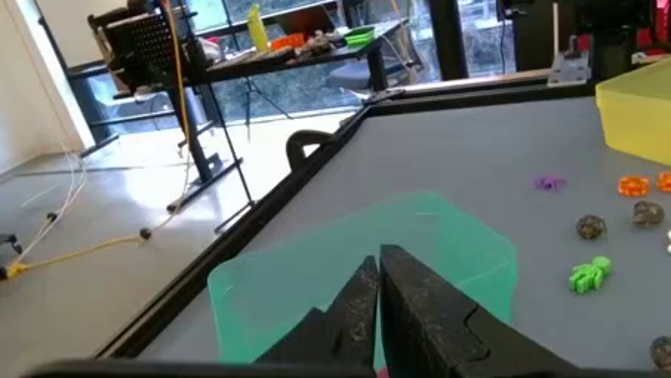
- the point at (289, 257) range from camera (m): 0.367
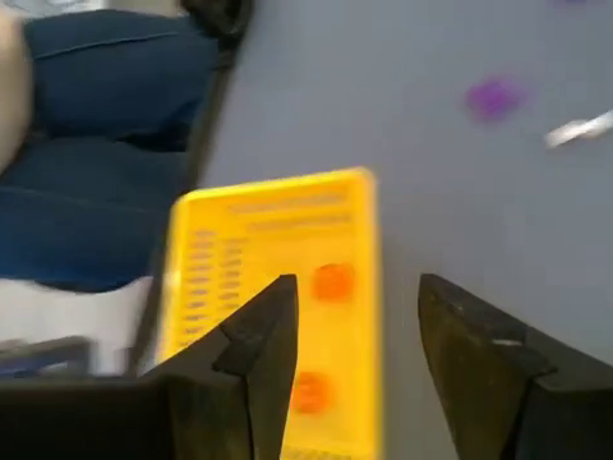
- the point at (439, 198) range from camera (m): 0.231
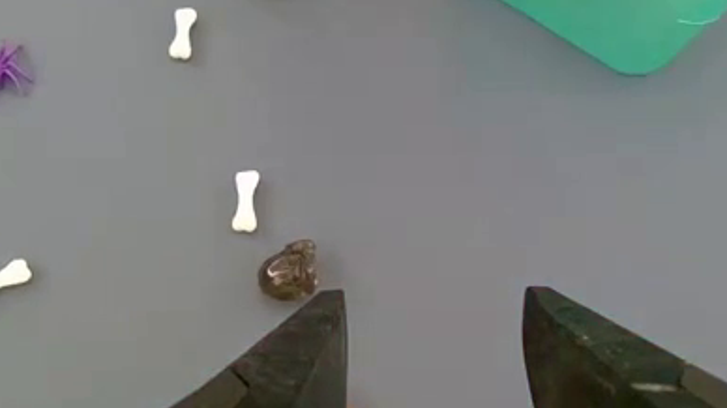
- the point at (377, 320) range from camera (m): 0.220
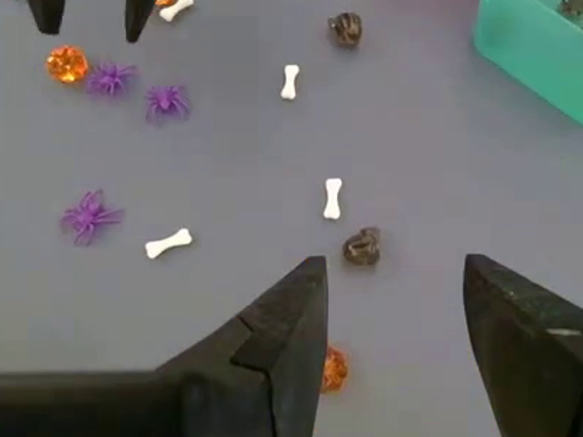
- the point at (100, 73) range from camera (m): 0.317
